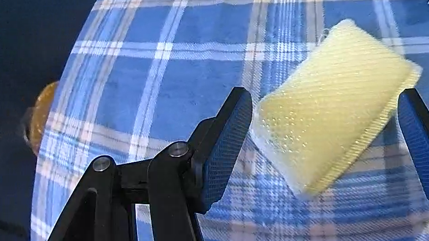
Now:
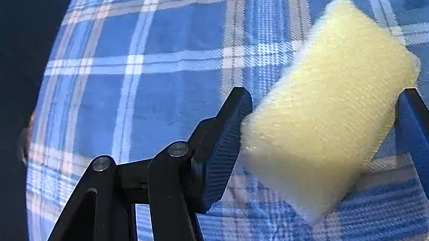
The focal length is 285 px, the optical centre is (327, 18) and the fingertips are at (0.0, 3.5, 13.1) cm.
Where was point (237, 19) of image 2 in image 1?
[260, 20]
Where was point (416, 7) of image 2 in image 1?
[416, 22]
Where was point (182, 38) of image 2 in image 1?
[210, 32]
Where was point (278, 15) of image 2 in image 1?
[296, 20]
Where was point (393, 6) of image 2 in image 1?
[397, 20]
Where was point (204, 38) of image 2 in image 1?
[229, 34]
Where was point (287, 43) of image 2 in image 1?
[303, 44]
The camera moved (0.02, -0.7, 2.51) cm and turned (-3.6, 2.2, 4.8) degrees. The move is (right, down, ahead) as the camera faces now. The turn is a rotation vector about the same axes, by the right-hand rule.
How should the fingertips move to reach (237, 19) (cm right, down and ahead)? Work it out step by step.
Match in image 1: (260, 20)
Lens distortion: too large to triangulate
Depth ≈ 16.0 cm
Right of the camera ≈ -5.3 cm
Down from the camera ≈ 0.0 cm
From the fingertips = (right, down, depth) - fingertips = (-5.3, 0.0, 16.0) - (0.0, 3.5, 13.1) = (-5.3, -3.5, 2.9) cm
Between the fingers? no
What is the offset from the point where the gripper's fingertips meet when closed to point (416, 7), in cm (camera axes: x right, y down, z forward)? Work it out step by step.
Match in image 1: (416, 22)
Lens distortion: small
With the camera's turn undone = (416, 22) rotated by (3.6, -2.2, -4.8) degrees = (404, -3)
Disparity in x = 404 - 416 = -12 px
Pixels from centre = 404 - 327 = 77 px
Depth = (focal length × move right - pixels from centre × move ahead) / disparity = (285 × 0.02 - 77 × 2.51) / (-12) = (5.7 - 193.27) / (-12) = -187.57 / (-12) = 15.6 cm
Right of the camera ≈ 5.0 cm
Down from the camera ≈ -0.7 cm
From the fingertips = (right, down, depth) - fingertips = (5.0, -0.7, 15.6) - (0.0, 3.5, 13.1) = (5.0, -4.2, 2.5) cm
Between the fingers? no
